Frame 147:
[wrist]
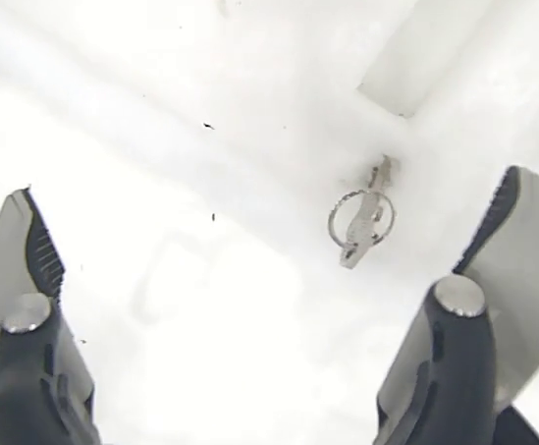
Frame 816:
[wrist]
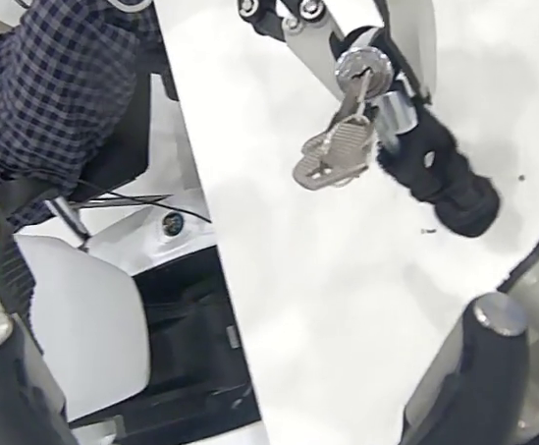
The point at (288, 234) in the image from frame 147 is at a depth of 205 mm.
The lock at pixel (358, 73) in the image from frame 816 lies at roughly 158 mm from the camera.
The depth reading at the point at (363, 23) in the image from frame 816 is 463 mm.
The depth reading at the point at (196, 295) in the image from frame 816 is 940 mm.
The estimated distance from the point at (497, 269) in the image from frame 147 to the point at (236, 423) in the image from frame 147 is 211 mm.
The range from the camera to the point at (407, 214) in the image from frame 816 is 422 mm.
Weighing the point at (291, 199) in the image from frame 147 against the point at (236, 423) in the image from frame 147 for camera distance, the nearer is the point at (291, 199) in the image from frame 147.
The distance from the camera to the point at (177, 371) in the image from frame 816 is 892 mm.
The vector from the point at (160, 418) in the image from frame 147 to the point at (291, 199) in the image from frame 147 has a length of 161 mm.
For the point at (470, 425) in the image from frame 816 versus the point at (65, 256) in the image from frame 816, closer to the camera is the point at (470, 425) in the image from frame 816.
